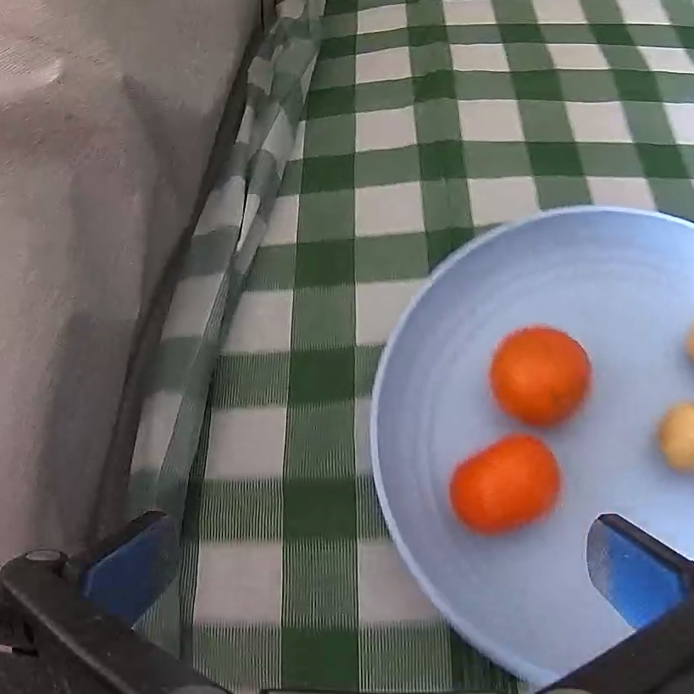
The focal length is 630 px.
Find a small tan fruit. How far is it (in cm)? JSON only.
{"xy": [690, 430], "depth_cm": 21.2}
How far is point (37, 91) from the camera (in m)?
0.181
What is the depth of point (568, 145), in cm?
31.3
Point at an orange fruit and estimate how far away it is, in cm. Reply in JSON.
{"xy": [539, 369], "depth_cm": 22.0}
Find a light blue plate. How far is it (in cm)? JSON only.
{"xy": [624, 280], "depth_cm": 25.8}
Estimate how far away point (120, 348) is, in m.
0.225
